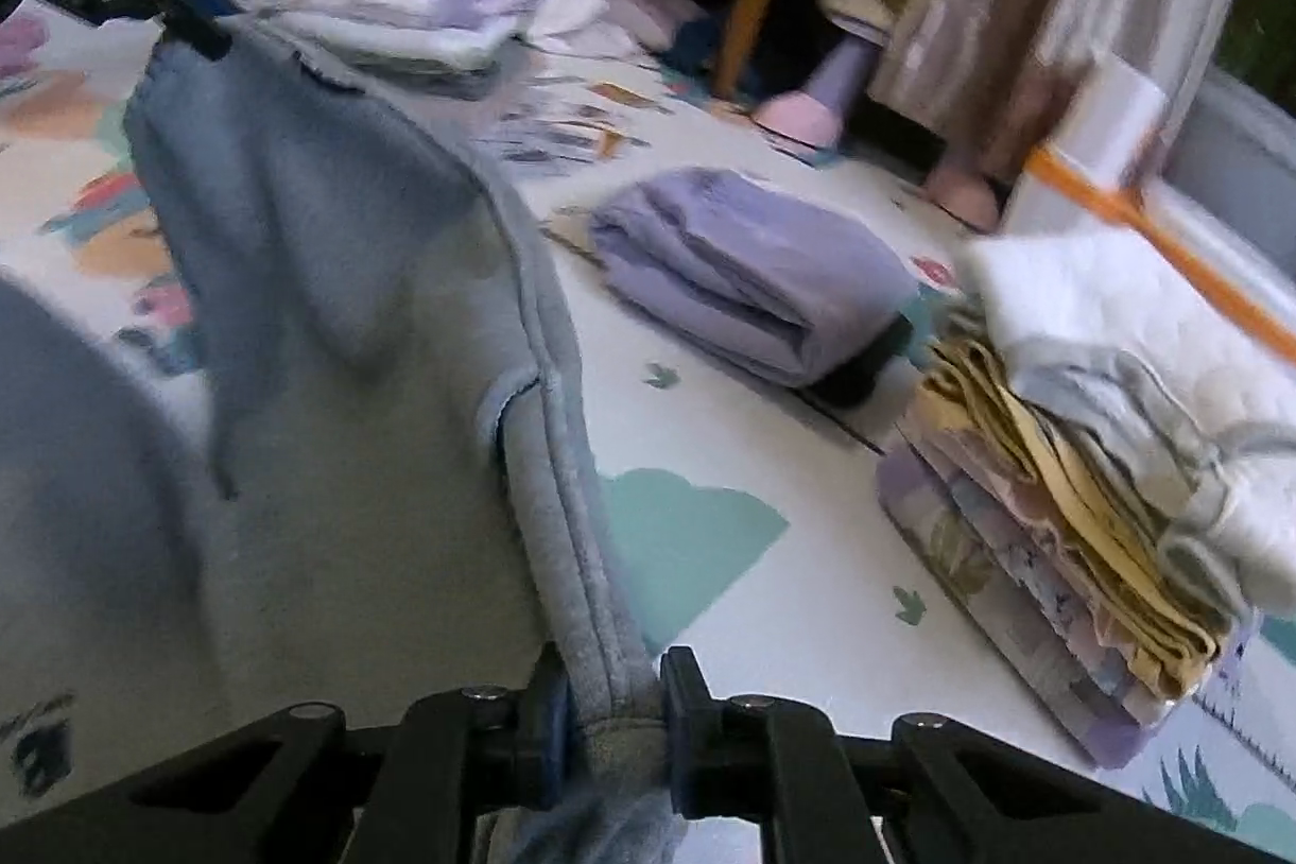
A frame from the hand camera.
The width across the grey garment near (784, 287) works out to 19.1cm.
From where the picture was taken, the grey garment near (784, 287) is about 44.7cm away.
